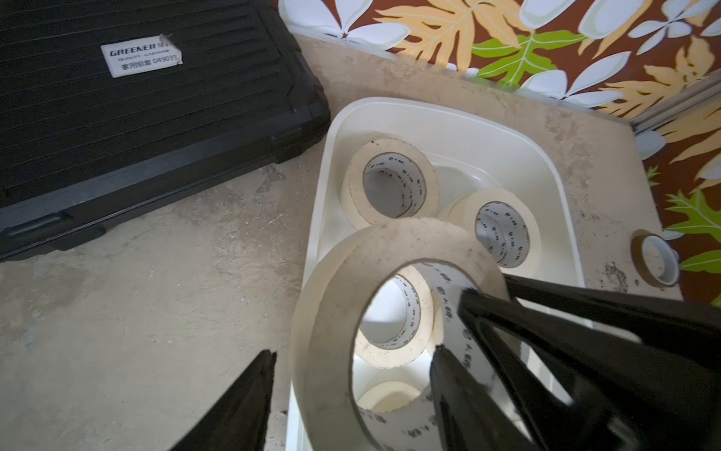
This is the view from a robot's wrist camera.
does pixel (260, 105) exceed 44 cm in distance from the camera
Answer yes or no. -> no
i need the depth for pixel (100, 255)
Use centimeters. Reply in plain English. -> Pixel (100, 255) sits about 27.4 cm away.
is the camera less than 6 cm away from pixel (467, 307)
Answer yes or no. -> no
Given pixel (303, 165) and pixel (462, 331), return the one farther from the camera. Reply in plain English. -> Pixel (303, 165), it's more distant.
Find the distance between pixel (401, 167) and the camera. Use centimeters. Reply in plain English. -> Roughly 33.3 cm from the viewpoint.
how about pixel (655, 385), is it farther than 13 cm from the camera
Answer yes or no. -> no
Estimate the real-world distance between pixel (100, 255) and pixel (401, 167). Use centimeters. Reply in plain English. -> ~35.8 cm
